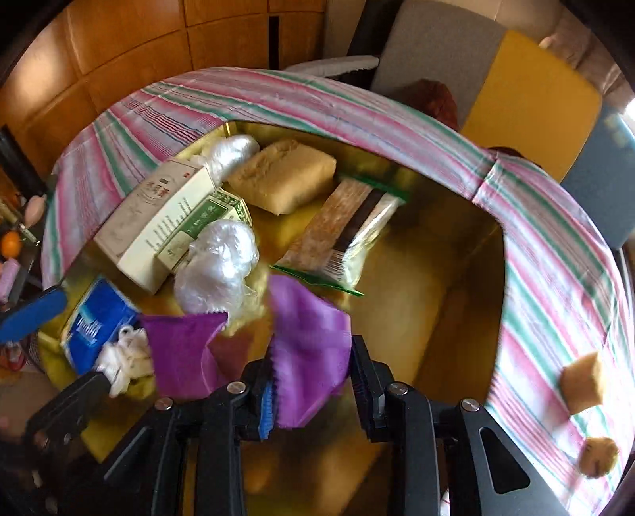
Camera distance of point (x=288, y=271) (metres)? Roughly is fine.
0.15 m.

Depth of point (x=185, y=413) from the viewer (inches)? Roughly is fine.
3 in.

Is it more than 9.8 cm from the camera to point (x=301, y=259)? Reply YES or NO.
YES.

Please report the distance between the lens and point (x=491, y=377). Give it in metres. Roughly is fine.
0.10 m.

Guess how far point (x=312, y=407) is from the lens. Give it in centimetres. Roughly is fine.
9 cm.

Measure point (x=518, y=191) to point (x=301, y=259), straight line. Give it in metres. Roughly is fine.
0.33 m.

